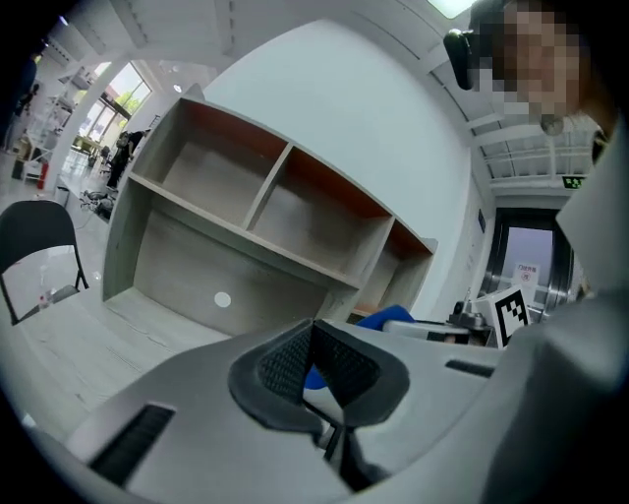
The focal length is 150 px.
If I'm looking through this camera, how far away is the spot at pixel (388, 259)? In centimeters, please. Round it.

Depth: 57 centimeters.

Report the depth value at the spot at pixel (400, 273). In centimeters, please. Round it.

The spot at pixel (400, 273) sits about 56 centimeters away.

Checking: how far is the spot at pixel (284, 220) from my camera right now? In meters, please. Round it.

I'd estimate 0.42 meters.

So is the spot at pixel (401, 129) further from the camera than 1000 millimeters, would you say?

no

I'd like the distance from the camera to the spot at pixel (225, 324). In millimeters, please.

It's roughly 402 millimeters from the lens.

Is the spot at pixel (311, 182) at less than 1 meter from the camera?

yes

